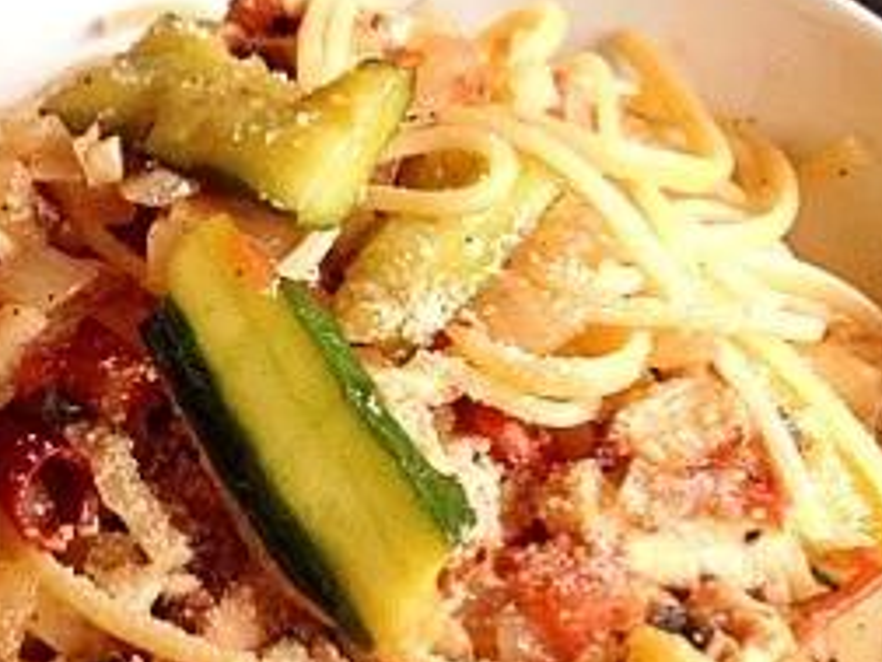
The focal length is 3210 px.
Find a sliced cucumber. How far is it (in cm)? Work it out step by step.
Location: (306, 439)
Opposite edges: (180, 243), (428, 642)
Size in pixels = √((428 - 180)² + (642 - 243)²) = 470 px
Real size ≈ 5.7 cm
Distance = focal length · real size / size in pixels = 3210 · 5.7 / 470 = 38.9 cm
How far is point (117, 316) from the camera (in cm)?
41.2
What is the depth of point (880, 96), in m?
0.458
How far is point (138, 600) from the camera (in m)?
0.397
